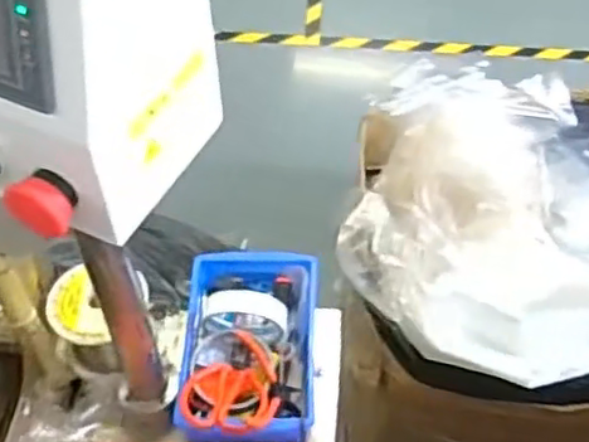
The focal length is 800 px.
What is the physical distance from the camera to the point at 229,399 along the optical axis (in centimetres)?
77.2

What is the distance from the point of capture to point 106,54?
40.5cm

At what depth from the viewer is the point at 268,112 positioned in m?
2.272

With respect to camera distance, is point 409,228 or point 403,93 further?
point 403,93

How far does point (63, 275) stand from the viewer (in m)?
0.839

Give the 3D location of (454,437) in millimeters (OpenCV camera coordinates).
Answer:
(274, 367, 1354)

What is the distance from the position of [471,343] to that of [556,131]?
1.364 feet

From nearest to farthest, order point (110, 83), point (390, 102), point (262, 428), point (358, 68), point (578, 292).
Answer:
point (110, 83)
point (262, 428)
point (578, 292)
point (390, 102)
point (358, 68)

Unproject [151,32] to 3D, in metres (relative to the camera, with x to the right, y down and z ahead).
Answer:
(-0.076, -0.102, 0.431)

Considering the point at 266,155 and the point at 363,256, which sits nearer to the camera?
the point at 363,256

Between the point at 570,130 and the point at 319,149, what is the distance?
1.064 m

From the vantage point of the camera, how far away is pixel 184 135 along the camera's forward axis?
499 millimetres

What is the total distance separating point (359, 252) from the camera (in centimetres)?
109.0

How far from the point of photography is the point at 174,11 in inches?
17.43

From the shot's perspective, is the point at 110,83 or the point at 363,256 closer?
the point at 110,83

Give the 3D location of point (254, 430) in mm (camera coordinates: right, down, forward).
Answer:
(-35, 192, 747)

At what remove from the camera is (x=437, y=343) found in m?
1.076

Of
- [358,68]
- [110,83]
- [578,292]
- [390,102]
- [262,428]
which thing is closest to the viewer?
[110,83]

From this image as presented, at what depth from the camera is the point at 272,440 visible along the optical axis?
75.6 centimetres

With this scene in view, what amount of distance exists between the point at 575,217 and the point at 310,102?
1151mm

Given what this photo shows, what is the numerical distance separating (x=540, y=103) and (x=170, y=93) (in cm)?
93.3

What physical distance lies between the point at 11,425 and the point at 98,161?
0.457m

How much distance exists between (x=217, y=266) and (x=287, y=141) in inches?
56.57
